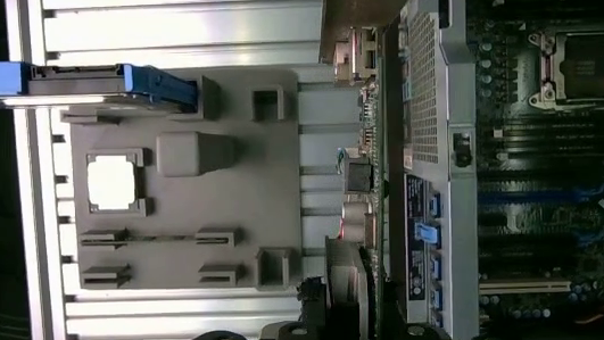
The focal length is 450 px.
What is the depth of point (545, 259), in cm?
41.3
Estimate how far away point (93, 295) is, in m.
0.445
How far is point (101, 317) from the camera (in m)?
0.446
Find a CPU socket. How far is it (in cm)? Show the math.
Position in the image: (587, 60)
Edges: (584, 26), (585, 109)
Size in pixels = √((585 − 584)² + (109 − 26)²) = 83 px
Physical size ≈ 7.4 cm
Depth = focal length × physical size / size in pixels = 450 × 7.4 / 83 = 40.1 cm
